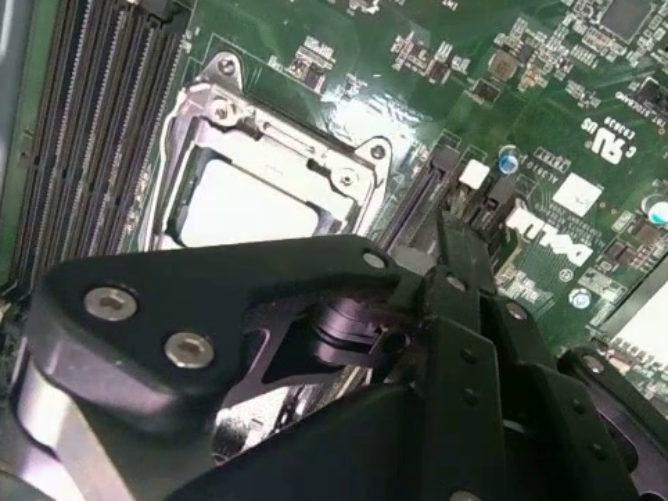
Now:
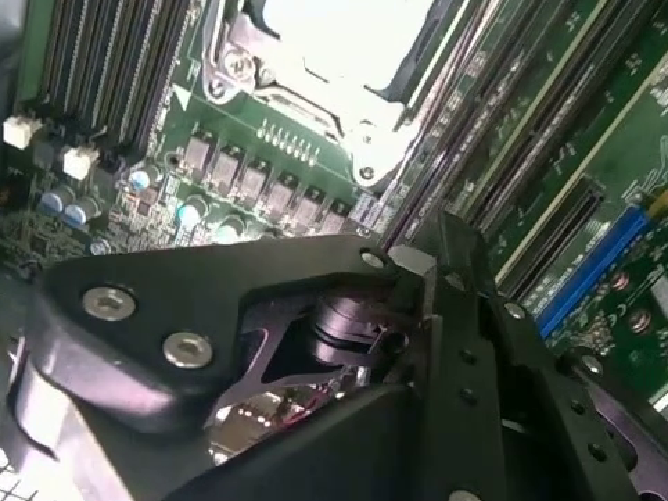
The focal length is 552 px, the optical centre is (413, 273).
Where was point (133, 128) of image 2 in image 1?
hidden
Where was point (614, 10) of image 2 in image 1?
hidden
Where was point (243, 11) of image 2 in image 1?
[166, 232]
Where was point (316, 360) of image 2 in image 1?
on the gripper
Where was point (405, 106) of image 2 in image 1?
hidden
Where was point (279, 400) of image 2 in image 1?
out of view
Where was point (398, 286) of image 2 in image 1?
on the gripper
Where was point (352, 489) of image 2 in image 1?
on the gripper
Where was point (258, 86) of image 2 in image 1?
hidden
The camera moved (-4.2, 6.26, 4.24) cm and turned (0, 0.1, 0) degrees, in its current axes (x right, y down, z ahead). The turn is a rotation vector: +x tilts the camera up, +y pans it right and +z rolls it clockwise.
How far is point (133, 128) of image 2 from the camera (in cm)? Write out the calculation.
Match in image 1: hidden, so can't triangulate
Depth ≈ 18.6 cm
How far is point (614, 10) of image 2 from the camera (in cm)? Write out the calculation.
Match in image 1: hidden, so can't triangulate
Depth ≈ 15.6 cm
